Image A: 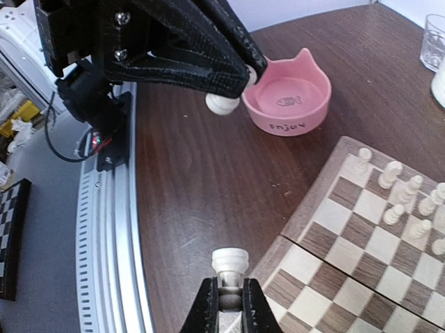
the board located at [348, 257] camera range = 19.3 cm
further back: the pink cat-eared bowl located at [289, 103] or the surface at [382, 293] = the pink cat-eared bowl located at [289, 103]
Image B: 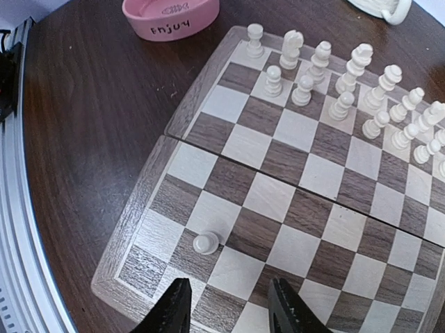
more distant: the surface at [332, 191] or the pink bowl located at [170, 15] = the pink bowl located at [170, 15]
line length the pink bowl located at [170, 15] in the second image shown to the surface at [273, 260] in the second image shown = 25.3 cm
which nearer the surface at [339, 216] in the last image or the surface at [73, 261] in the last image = the surface at [339, 216] in the last image
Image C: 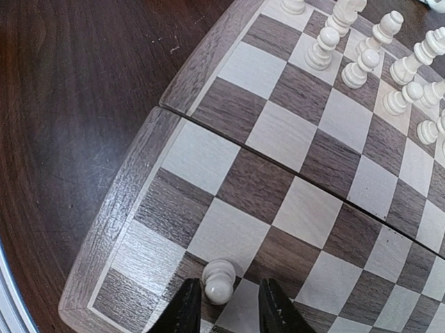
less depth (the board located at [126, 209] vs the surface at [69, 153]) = the board located at [126, 209]
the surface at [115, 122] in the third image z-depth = 14.4 cm
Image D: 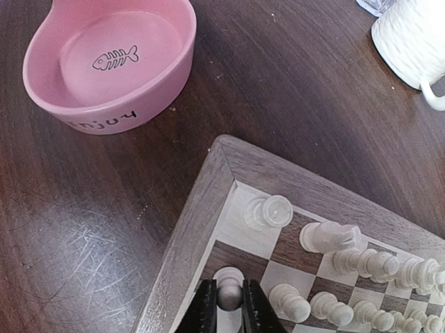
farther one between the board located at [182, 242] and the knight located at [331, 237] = the board
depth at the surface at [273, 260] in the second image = 15.0 cm
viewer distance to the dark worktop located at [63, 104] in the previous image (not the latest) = 14.5 cm
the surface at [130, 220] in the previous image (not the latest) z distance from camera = 10.9 cm
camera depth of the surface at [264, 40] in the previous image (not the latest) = 12.9 cm
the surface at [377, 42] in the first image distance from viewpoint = 36.9 cm
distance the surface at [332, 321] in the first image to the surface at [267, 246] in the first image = 10.9 cm
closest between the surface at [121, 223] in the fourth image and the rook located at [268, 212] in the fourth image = the rook located at [268, 212] in the fourth image
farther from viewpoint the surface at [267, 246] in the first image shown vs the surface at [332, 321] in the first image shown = the surface at [267, 246] in the first image shown
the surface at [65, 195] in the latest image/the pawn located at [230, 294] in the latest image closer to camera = the pawn located at [230, 294] in the latest image
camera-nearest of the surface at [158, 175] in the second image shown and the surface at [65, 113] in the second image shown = the surface at [158, 175] in the second image shown
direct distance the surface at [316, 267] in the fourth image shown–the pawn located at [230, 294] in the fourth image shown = 6.1 cm
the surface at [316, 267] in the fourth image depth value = 11.8 cm
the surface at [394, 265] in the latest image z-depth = 8.1 cm
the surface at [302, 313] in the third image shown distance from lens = 10.3 cm
